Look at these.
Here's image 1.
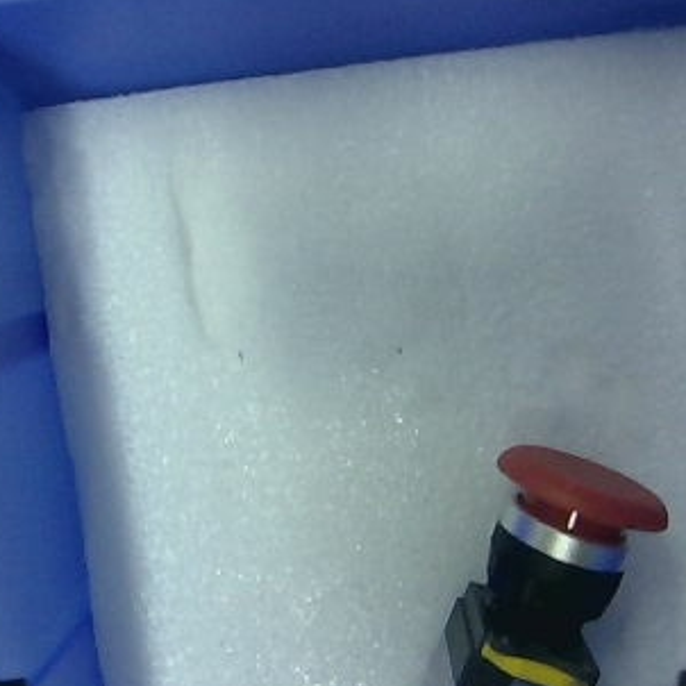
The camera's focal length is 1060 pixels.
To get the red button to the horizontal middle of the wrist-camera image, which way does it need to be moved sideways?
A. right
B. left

B

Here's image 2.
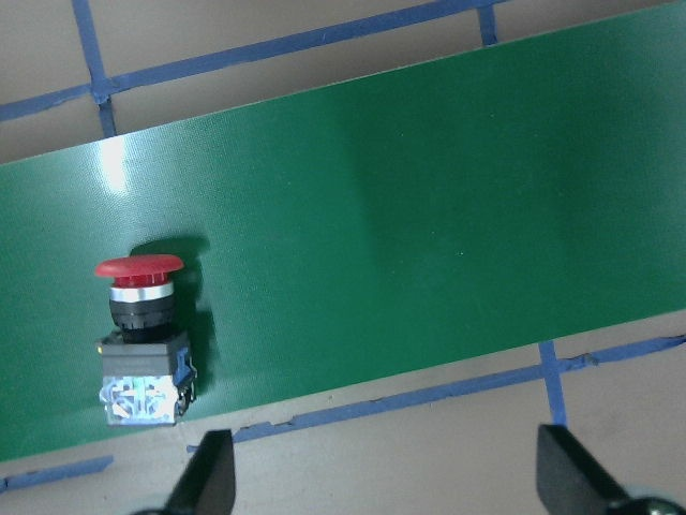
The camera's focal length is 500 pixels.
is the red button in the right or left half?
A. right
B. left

B

